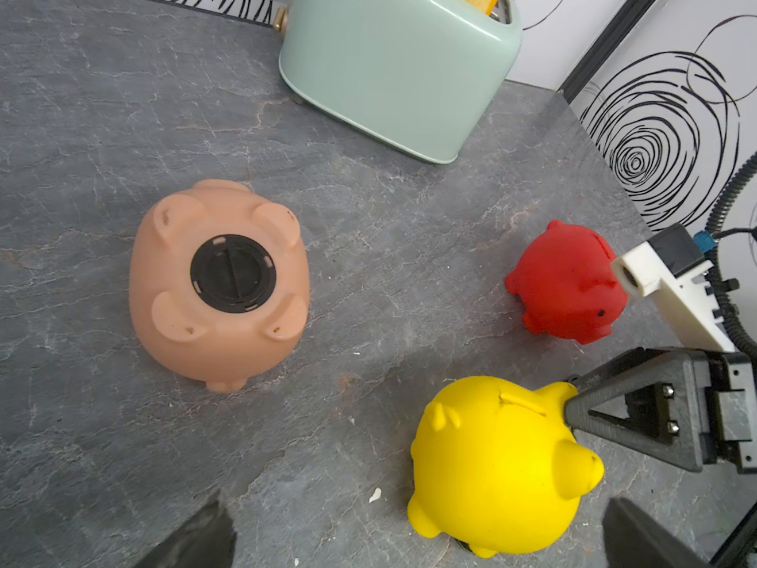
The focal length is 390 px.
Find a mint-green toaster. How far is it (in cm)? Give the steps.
Pixel: (394, 61)
Edge pixels: (289, 7), (497, 90)
Apparent span = sqrt((497 - 289)^2 + (90 - 7)^2) = 224 px
Actual span: about 21.9 cm
Distance = focal length * actual span / apparent span = 390 * 21.9 / 224 = 38.1 cm
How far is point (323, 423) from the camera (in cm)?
29.4
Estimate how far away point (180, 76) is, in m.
0.384
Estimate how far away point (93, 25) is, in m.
0.367
